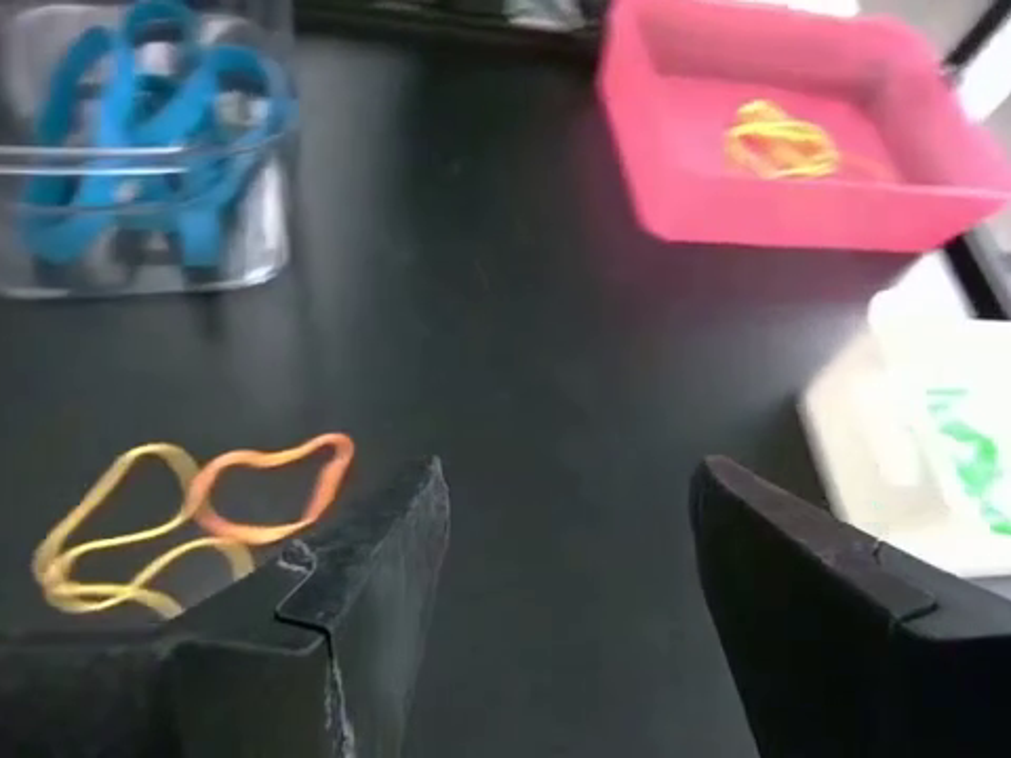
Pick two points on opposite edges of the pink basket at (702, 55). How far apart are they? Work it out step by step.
Physical size ~ 26.1 cm
Opposite edges: (609, 118), (986, 133)
Size in the image = sqrt((986 - 609)**2 + (133 - 118)**2) = 377 px
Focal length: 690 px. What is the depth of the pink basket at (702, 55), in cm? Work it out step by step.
Distance = focal length * physical size / size in the image = 690 * 26.1 / 377 = 47.8 cm
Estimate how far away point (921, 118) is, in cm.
51.3
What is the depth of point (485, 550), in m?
0.316
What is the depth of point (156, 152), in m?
0.259
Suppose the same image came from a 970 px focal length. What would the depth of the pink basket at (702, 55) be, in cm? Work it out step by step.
Distance = focal length * physical size / size in the image = 970 * 26.1 / 377 = 67.2 cm
